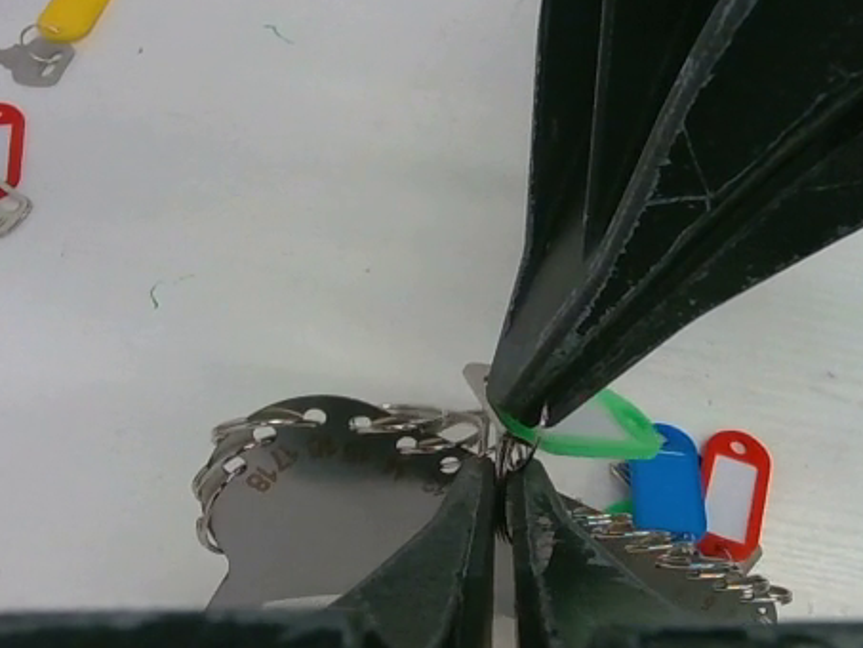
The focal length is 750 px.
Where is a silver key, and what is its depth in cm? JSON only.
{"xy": [31, 73], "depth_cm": 30.8}
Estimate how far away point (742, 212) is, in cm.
9.4
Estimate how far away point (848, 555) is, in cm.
23.3
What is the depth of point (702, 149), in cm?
8.6
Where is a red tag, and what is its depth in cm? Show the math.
Location: (734, 456)
Opposite edges: (706, 495), (767, 497)
Size in pixels = √((767 - 706)² + (497 - 495)²) = 61 px
Physical size ≈ 2.0 cm
Distance from the camera = focal length · physical size / size in pixels = 750 · 2.0 / 61 = 24.6 cm
